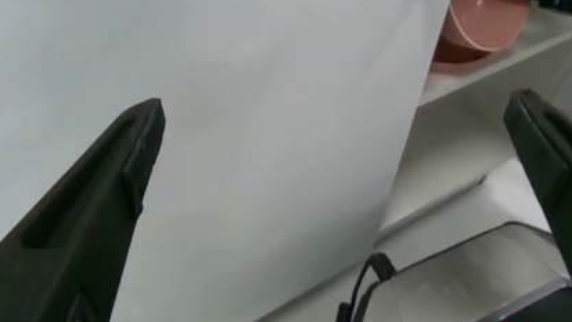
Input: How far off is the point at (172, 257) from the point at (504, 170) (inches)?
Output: roughly 29.9 inches
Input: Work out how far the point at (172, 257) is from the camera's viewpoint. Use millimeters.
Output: roughly 398 millimeters
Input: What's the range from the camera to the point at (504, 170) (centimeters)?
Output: roughly 91.8 centimeters
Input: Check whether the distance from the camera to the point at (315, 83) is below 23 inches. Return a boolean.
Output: true
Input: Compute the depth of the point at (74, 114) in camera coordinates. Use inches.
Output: roughly 9.9 inches
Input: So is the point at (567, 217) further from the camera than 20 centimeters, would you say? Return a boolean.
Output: false
